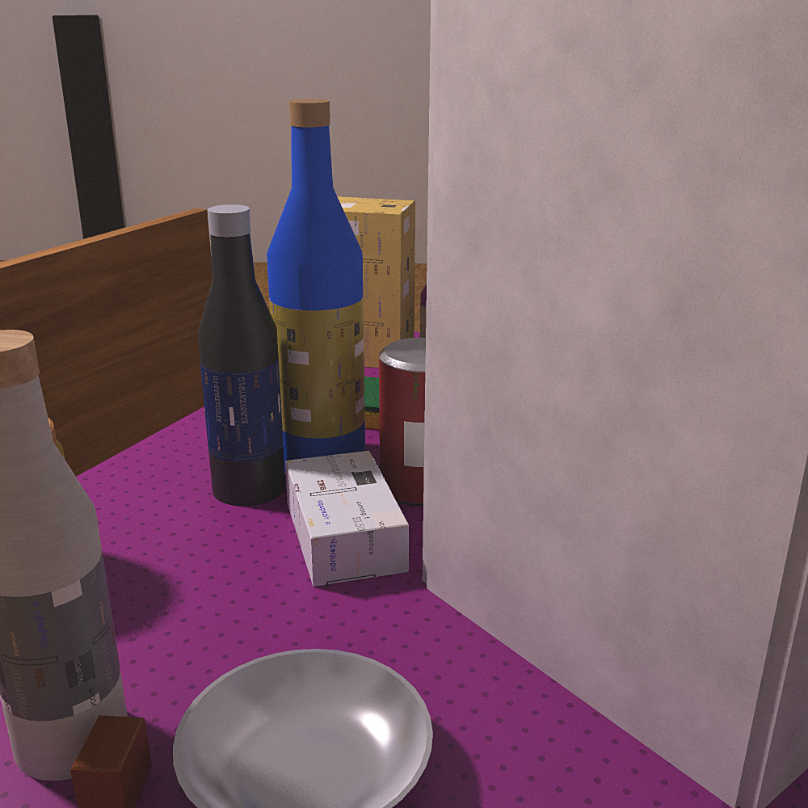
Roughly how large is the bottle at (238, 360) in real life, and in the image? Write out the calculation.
True size ≈ 23.5 cm
Endpoints: (229, 204), (248, 505)
Size in pixels = sqrt((248 - 229)^2 + (505 - 204)^2) = 302 px
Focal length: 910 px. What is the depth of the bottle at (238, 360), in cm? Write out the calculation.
Distance from the camera = focal length * true size / size in pixels = 910 * 23.5 / 302 = 70.8 cm
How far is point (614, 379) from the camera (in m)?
0.448
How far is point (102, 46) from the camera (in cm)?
361.9
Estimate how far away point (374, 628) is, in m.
0.588
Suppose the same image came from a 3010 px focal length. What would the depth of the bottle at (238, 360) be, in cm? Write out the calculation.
Distance from the camera = focal length * true size / size in pixels = 3010 * 23.5 / 302 = 234.2 cm
